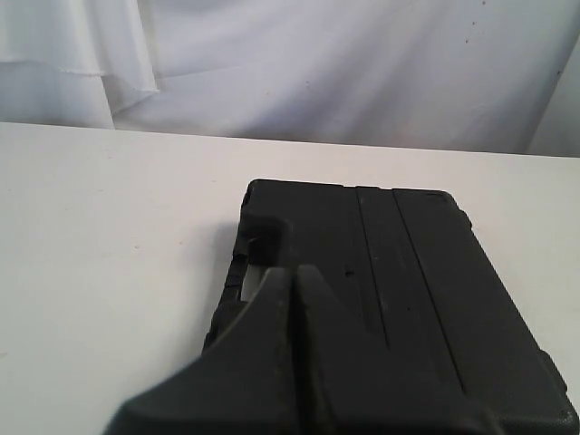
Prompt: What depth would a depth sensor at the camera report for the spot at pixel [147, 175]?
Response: roughly 57.7 cm

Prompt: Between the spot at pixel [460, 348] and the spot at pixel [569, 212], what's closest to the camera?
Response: the spot at pixel [460, 348]

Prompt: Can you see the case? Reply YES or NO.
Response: YES

